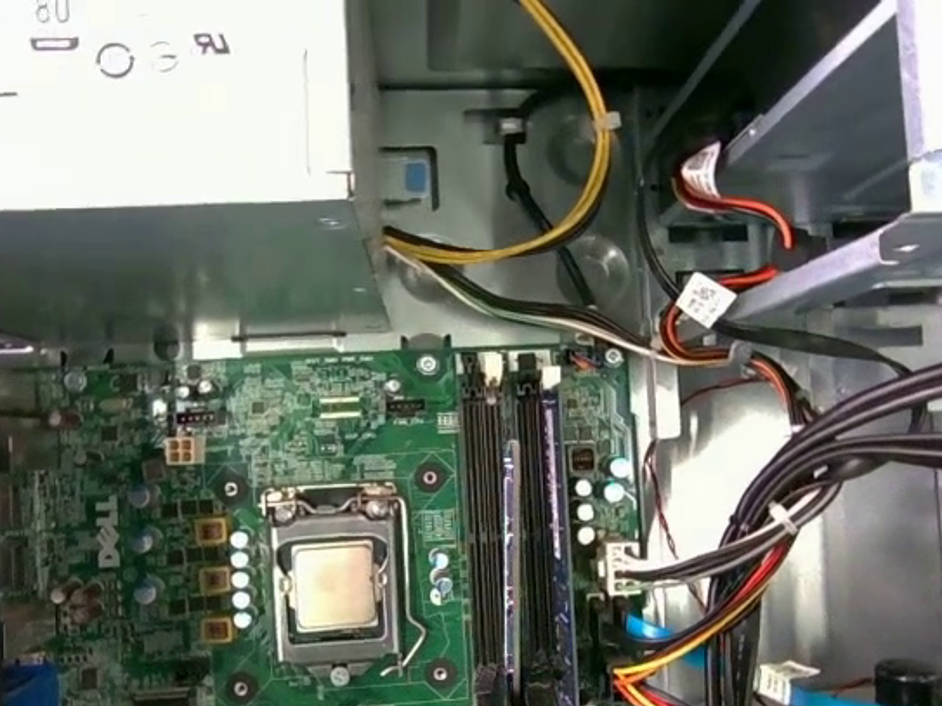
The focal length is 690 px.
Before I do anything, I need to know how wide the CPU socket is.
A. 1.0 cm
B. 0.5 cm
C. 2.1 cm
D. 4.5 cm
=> D. 4.5 cm
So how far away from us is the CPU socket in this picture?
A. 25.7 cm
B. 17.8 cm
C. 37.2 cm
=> A. 25.7 cm
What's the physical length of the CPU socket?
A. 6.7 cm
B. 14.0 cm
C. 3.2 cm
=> A. 6.7 cm
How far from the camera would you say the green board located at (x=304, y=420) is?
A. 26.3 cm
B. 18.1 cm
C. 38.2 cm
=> A. 26.3 cm
